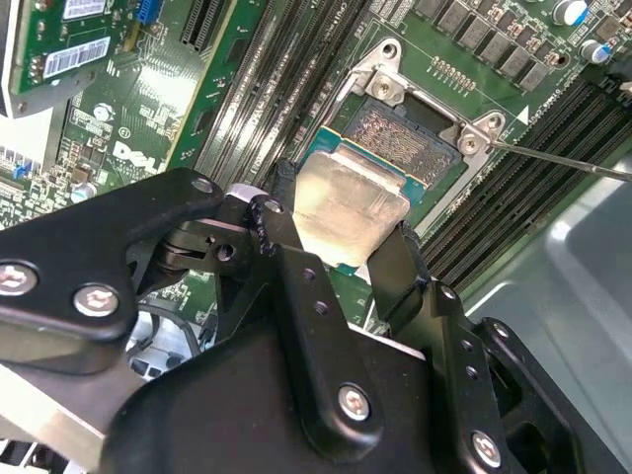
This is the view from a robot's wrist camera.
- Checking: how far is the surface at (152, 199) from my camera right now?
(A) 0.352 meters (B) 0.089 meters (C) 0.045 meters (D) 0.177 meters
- B
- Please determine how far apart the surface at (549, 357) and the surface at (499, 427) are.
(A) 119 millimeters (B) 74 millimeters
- A
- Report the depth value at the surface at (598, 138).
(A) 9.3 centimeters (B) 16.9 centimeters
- B
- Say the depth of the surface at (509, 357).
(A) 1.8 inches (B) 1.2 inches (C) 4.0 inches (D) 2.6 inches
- C
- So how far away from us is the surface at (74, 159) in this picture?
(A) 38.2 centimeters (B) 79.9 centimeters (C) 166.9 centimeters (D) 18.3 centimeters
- D
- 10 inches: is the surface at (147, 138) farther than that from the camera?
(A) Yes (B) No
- B
